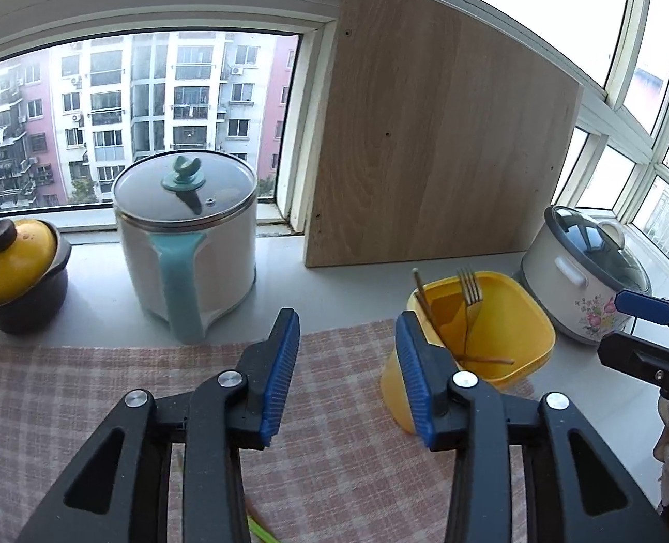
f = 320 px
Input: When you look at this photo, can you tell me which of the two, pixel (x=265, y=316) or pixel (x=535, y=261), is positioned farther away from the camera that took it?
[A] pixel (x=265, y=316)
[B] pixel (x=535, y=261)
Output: B
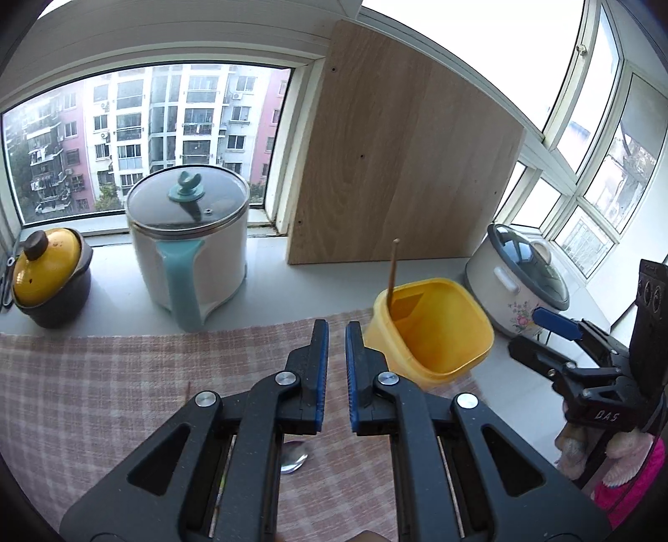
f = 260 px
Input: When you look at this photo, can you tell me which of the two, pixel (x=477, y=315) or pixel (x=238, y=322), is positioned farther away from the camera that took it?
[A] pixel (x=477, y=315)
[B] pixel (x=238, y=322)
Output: B
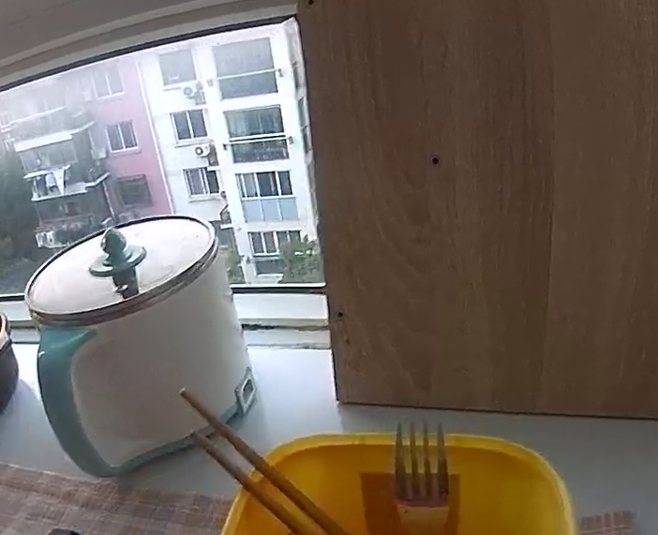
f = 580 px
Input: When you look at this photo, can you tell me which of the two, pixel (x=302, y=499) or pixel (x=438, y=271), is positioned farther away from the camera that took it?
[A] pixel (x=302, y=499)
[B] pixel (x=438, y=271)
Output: B
